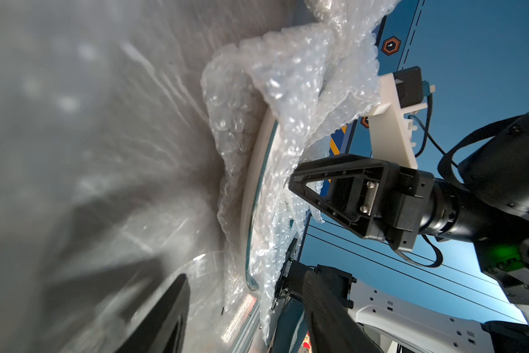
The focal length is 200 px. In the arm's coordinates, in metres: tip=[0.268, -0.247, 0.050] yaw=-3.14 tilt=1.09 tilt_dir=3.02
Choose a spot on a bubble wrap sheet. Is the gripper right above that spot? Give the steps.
Bubble wrap sheet: at (281, 74)
Going straight down, the gripper lands at: (189, 250)
Gap right in the picture: about 0.032 m
Gap up in the picture: about 0.080 m
Picture right, in the arm's axes = (cos(yaw), sin(yaw)) = (cos(-3.14), sin(-3.14)) = (-1.000, -0.002)
Picture up, in the arm's axes = (-sin(yaw), cos(yaw)) = (0.002, -1.000)
Move = gap right * picture right + gap up * picture up = 0.032 * (-1.000, -0.002) + 0.080 * (0.002, -1.000) = (-0.032, -0.080) m
New position = tip + move = (0.268, -0.247) + (-0.032, -0.080) = (0.236, -0.327) m
Length of the move = sqrt((-0.032)^2 + (-0.080)^2) = 0.086 m
Lined up (within 0.02 m)? 0.086 >= 0.02, so no
